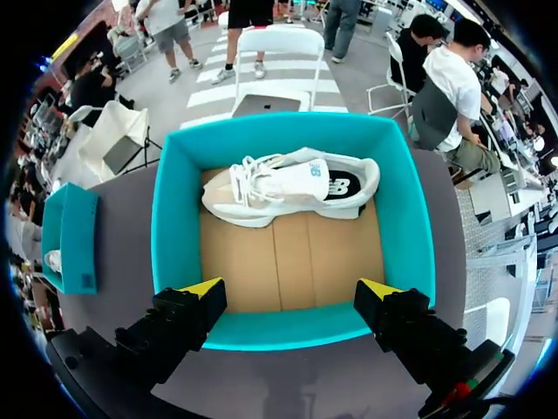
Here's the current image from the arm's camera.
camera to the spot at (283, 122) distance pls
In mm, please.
243 millimeters.
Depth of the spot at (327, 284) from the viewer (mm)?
About 311 millimeters from the camera.
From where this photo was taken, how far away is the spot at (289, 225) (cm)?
It's about 33.2 centimeters away.
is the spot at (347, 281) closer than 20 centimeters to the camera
No.
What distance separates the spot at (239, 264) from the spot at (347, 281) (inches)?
About 7.9 inches apart.
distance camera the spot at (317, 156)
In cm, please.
It's roughly 26.1 centimeters from the lens.
